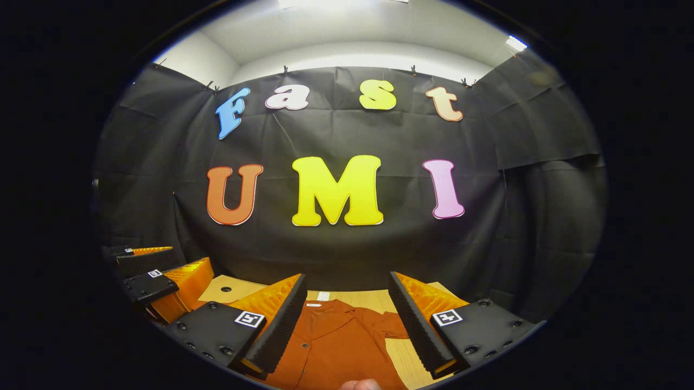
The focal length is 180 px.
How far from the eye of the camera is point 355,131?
751 mm

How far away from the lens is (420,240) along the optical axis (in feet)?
2.265

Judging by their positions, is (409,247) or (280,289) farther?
(409,247)

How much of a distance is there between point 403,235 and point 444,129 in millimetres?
683

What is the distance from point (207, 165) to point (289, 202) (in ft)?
1.751

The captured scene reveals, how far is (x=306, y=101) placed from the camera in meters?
0.753

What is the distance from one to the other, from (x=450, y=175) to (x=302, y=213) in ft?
2.298

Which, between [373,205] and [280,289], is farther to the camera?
[373,205]

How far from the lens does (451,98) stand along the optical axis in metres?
0.799

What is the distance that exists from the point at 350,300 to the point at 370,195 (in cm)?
50.5

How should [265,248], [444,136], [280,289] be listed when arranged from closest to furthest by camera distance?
[280,289] → [265,248] → [444,136]

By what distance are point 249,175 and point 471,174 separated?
3.558 ft

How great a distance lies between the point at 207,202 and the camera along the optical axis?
65.7cm

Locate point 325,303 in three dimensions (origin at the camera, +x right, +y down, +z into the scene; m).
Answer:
(-0.090, 0.467, 0.573)

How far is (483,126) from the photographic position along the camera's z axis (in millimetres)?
766

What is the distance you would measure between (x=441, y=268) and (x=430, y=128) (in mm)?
818

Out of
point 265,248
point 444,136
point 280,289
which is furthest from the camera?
point 444,136

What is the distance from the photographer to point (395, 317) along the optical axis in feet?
1.491

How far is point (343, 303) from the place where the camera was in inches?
22.20

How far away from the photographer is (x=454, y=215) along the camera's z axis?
0.701 meters

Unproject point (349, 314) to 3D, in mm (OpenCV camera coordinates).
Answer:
(6, 457, 485)

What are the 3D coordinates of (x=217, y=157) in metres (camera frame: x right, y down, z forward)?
(-0.658, -0.238, 0.676)

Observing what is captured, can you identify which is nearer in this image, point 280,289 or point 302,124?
point 280,289
